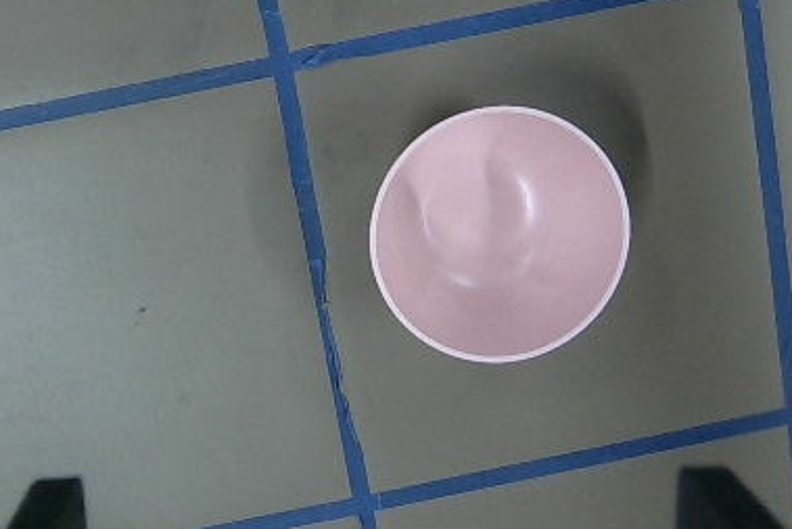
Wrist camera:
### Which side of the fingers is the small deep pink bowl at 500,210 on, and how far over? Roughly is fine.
Right: 3 inches

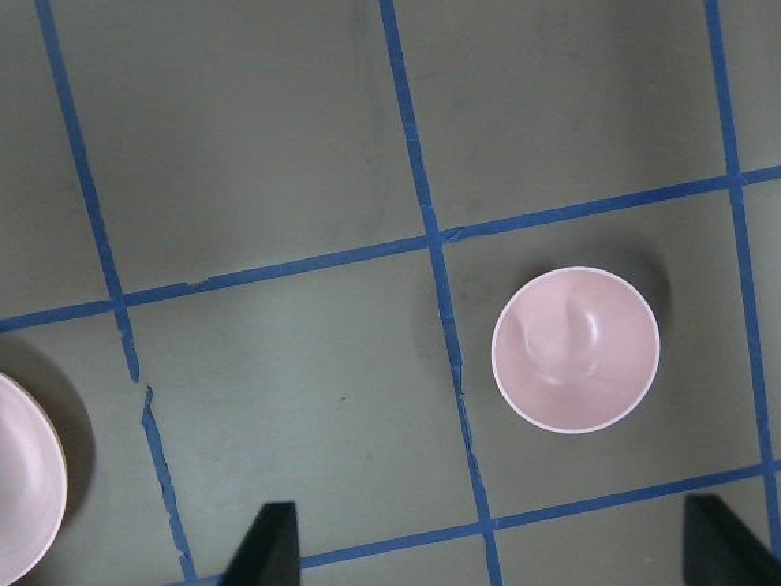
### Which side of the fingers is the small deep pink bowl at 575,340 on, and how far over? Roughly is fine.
Right: 4 inches

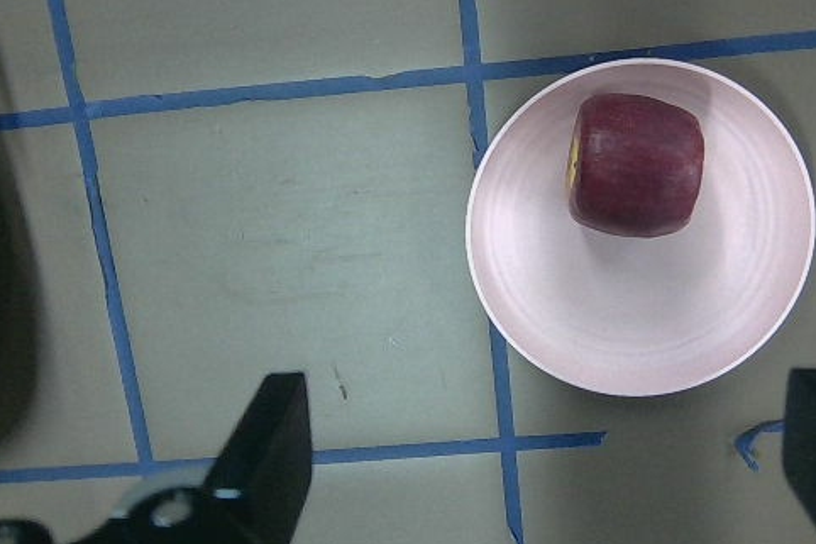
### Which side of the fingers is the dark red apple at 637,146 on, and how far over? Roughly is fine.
Right: 2 inches

